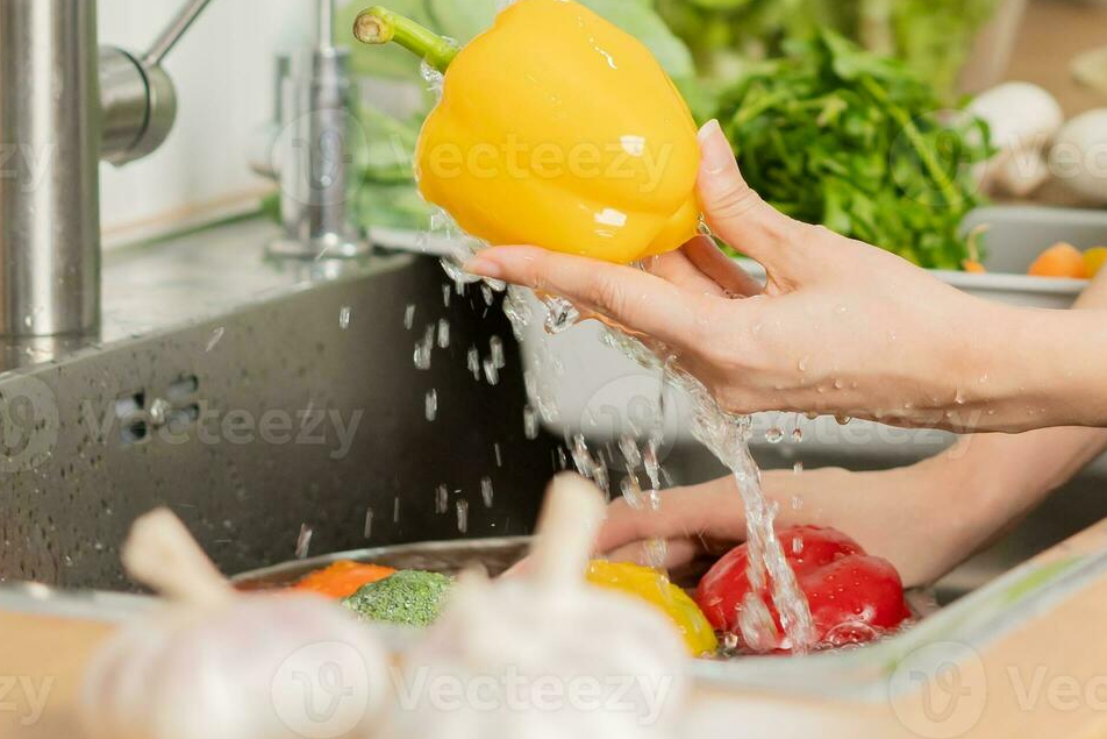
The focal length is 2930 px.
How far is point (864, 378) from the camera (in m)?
0.963
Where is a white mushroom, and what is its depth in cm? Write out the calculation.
Position in the image: (1015, 136)
Endpoints: (1011, 196), (1022, 83)
Span in pixels = √((1022 - 1011)² + (196 - 83)²) = 114 px
Real span ≈ 6.0 cm
Distance = focal length × real span / span in pixels = 2930 × 6.0 / 114 = 154.2 cm
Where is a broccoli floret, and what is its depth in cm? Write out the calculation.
Position in the image: (402, 597)
Endpoints: (342, 604), (454, 583)
Span in pixels = √((454 - 342)² + (604 - 583)²) = 114 px
Real span ≈ 3.8 cm
Distance = focal length × real span / span in pixels = 2930 × 3.8 / 114 = 97.7 cm
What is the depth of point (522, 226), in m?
0.980
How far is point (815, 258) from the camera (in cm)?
96.5
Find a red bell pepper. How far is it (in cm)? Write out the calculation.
Position in the image: (822, 582)
Endpoints: (699, 582), (905, 592)
Span in pixels = √((905 - 699)² + (592 - 582)²) = 206 px
Real span ≈ 7.4 cm
Distance = focal length × real span / span in pixels = 2930 × 7.4 / 206 = 105.3 cm
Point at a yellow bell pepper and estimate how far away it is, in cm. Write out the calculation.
Position in the image: (552, 134)
Endpoints: (357, 18), (695, 217)
Span in pixels = √((695 - 357)² + (217 - 18)²) = 392 px
Real span ≈ 13.1 cm
Distance = focal length × real span / span in pixels = 2930 × 13.1 / 392 = 97.9 cm
